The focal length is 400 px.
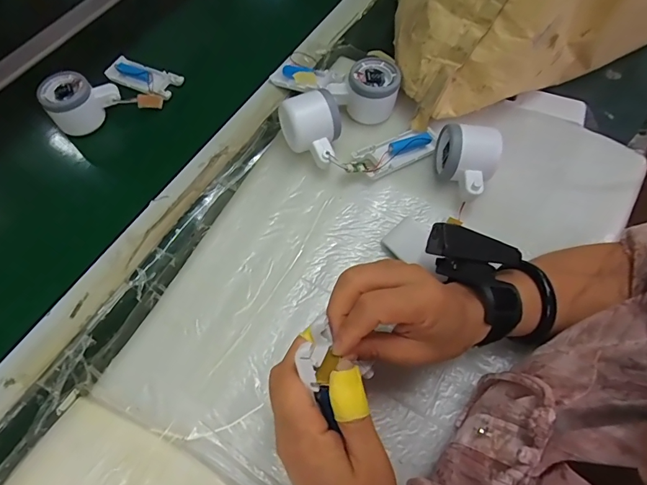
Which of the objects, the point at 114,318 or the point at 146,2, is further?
the point at 146,2

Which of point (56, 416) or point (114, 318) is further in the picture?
point (114, 318)

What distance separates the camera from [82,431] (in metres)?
0.319

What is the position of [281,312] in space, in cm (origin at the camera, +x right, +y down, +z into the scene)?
(-4.1, 6.7, 37.9)

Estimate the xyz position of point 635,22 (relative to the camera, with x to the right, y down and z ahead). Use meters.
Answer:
(0.395, -0.280, 0.531)

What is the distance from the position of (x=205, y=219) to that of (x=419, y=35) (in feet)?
1.017

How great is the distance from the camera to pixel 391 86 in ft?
1.464

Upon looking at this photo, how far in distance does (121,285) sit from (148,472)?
0.173 meters

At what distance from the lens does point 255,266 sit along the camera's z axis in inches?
15.74

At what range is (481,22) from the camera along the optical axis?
415 millimetres

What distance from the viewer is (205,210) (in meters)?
0.426

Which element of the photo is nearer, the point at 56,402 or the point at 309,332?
the point at 309,332

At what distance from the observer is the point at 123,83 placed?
517 millimetres

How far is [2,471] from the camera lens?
0.312 metres

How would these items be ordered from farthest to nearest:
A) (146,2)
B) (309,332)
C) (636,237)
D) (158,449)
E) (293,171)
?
(146,2), (293,171), (636,237), (158,449), (309,332)

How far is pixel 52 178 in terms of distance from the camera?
0.905 metres

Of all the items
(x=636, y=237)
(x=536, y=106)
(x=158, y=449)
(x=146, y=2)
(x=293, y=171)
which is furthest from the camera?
(x=146, y=2)

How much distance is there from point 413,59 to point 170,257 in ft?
1.134

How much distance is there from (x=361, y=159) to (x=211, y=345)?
25.1 cm

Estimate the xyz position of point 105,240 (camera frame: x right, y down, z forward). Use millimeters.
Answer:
(-437, -3, 766)

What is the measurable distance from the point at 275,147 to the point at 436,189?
190 millimetres

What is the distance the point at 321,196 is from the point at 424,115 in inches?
6.04

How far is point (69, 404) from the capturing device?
0.334m
